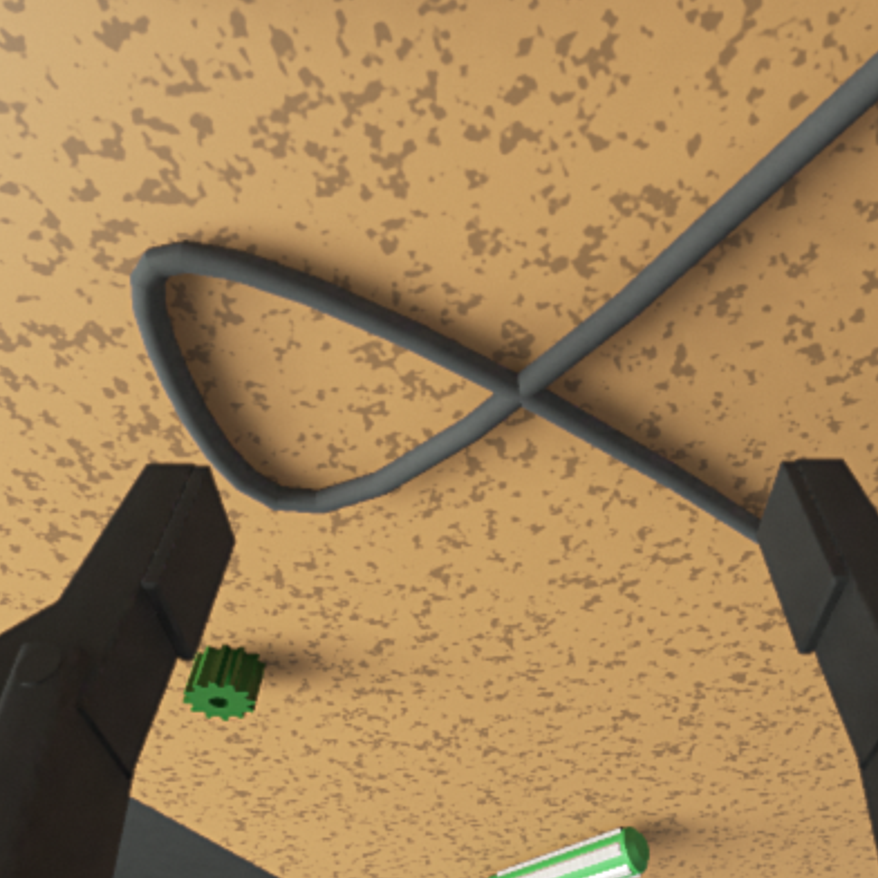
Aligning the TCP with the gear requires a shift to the left.
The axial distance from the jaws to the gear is 2.7 cm.
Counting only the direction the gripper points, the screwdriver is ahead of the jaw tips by 2.5 cm.
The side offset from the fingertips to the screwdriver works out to 2.3 cm to the right.
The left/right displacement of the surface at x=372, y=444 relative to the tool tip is 2.8 cm to the left.
